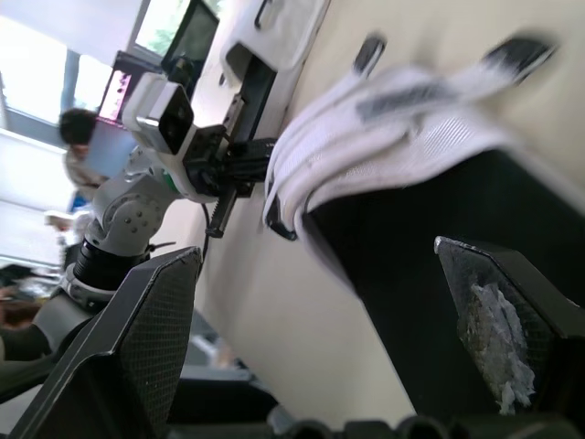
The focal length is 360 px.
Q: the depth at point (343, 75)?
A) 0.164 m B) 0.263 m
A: B
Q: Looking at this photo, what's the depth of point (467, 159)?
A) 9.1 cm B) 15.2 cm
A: B
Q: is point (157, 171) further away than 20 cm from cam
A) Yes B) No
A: A
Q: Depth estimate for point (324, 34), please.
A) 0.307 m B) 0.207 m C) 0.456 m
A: A
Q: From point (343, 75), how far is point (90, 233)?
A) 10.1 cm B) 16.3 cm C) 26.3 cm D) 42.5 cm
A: C
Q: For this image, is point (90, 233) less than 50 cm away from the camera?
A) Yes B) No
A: A
